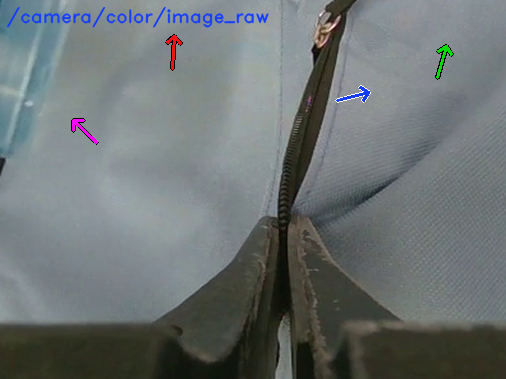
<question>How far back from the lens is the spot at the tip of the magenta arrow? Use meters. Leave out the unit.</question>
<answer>0.323</answer>
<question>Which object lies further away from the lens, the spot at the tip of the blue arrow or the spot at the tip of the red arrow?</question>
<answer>spot at the tip of the red arrow</answer>
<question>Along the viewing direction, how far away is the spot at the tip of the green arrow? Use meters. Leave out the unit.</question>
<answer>0.234</answer>
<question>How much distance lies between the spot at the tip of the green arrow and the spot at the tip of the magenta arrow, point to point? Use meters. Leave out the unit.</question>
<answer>0.209</answer>
